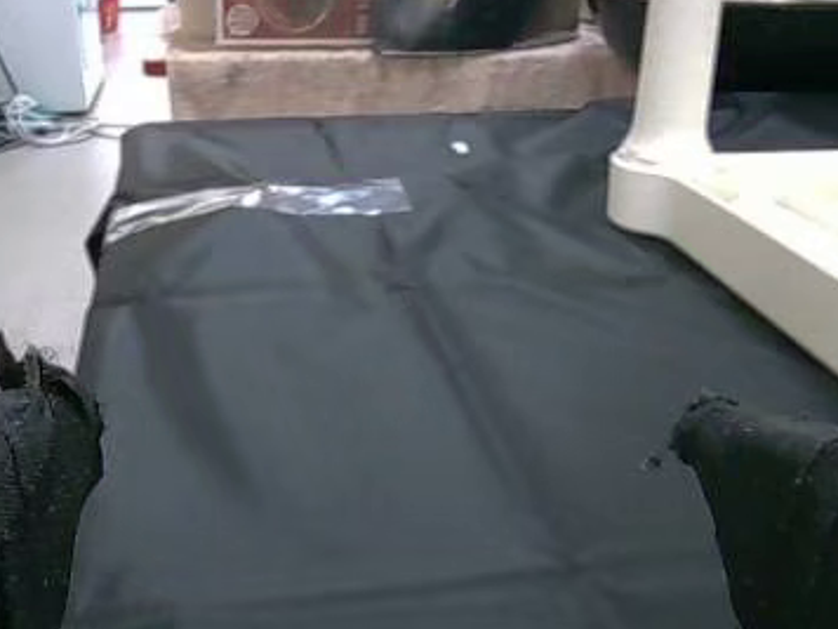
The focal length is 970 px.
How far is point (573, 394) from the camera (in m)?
0.344
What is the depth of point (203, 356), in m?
0.371
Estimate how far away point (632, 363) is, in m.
0.366
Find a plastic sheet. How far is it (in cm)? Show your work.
Position in the image: (375, 196)
Opposite edges: (109, 221), (404, 190)
Size in the image = √((404 - 109)² + (221 - 190)²) = 297 px
True size ≈ 17.0 cm
Distance = focal length · true size / size in the image = 970 · 17.0 / 297 = 55.5 cm
